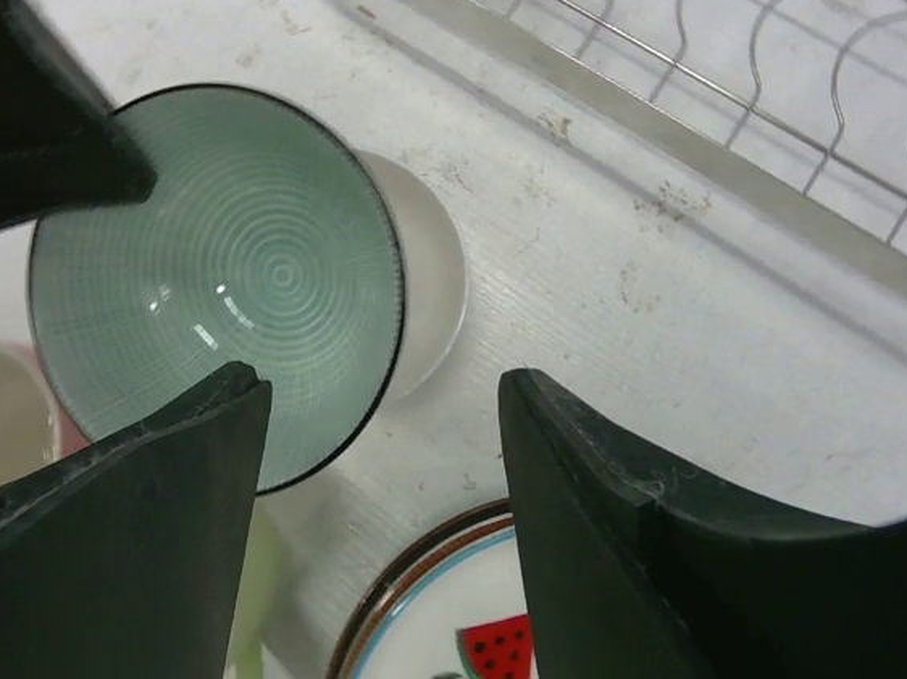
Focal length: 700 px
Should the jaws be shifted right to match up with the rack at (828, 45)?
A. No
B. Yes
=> B. Yes
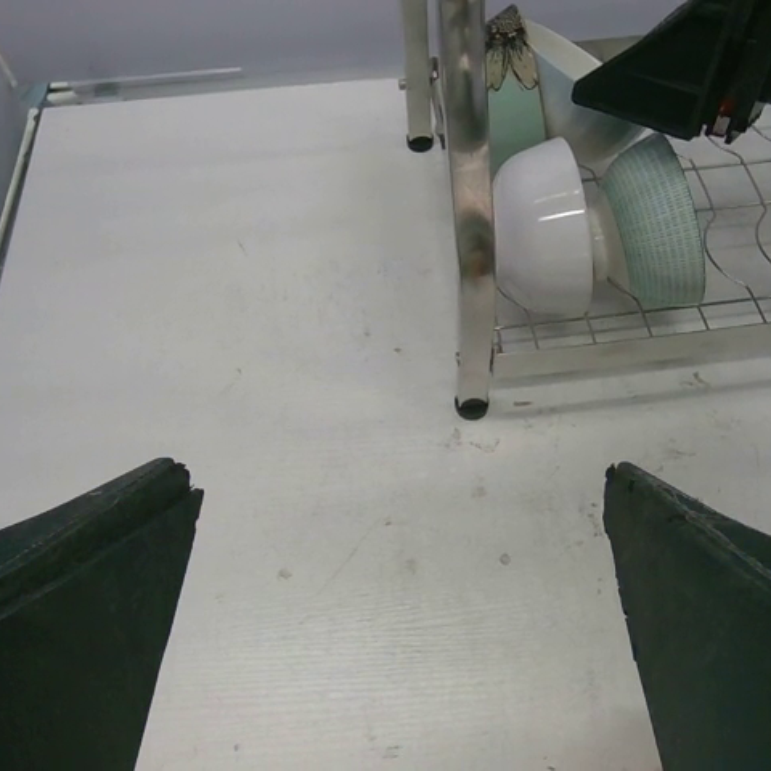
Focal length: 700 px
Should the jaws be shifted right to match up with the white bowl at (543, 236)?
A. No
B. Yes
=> B. Yes
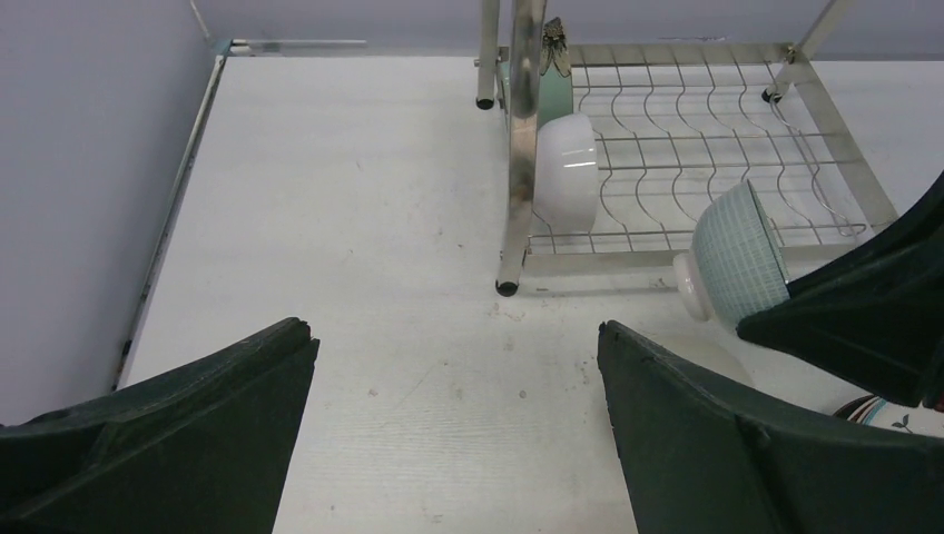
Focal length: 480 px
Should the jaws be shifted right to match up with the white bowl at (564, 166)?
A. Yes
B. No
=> A. Yes
